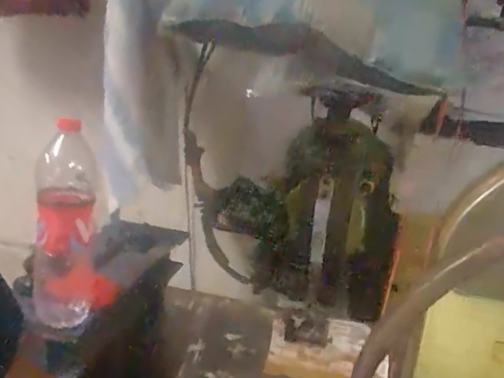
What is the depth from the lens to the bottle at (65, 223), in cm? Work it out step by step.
Edge pixels: (66, 117), (61, 328)
True size across the line of sight ≈ 32.3 cm
Size in the image = √((66 - 61)² + (328 - 117)²) = 211 px
Focal length ≈ 480 px
Depth = focal length × true size / size in the image = 480 × 32.3 / 211 = 73.5 cm
